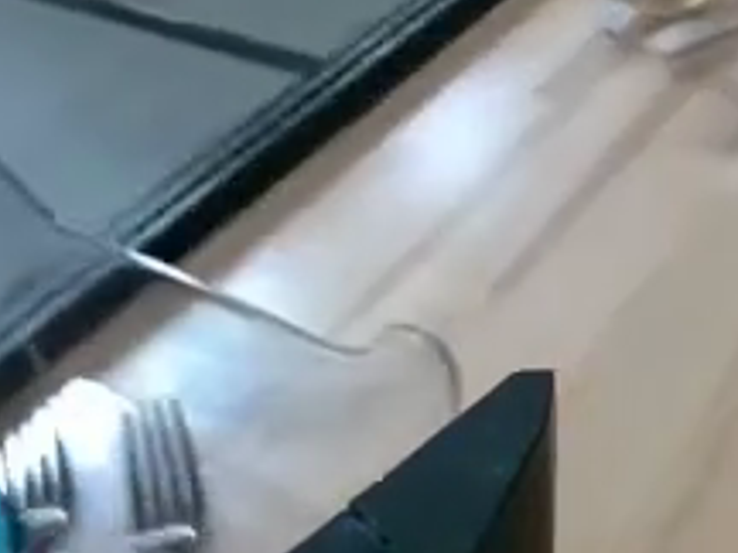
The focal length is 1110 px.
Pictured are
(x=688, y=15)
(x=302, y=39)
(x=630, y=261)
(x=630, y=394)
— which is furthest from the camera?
(x=302, y=39)

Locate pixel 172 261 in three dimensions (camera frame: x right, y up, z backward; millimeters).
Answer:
(-79, 7, -492)

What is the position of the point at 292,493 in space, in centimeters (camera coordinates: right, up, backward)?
(-2.3, -7.0, -37.7)

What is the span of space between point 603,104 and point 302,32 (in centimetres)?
215.7

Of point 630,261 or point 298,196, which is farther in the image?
point 298,196

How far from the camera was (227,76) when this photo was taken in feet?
8.21

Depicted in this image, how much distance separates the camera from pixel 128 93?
257.1 centimetres

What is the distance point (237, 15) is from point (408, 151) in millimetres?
2320

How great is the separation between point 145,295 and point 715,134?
0.24 meters

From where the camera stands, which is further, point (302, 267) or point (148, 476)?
point (302, 267)

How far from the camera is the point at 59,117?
8.428 feet

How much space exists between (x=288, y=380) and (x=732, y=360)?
16.0 cm

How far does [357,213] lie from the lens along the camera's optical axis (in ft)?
1.58

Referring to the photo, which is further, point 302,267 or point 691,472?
point 302,267

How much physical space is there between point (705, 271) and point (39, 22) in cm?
283.5

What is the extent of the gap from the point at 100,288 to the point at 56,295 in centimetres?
1.8

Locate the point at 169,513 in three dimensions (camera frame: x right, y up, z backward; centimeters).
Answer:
(-6.2, -7.6, -38.2)

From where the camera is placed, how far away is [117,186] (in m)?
2.29

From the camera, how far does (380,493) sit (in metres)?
0.08

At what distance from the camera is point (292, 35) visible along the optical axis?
8.459ft

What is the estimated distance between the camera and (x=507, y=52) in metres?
0.55

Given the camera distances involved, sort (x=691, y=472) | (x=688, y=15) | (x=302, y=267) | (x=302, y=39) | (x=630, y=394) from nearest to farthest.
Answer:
1. (x=691, y=472)
2. (x=630, y=394)
3. (x=302, y=267)
4. (x=688, y=15)
5. (x=302, y=39)

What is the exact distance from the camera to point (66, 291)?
1.520 feet
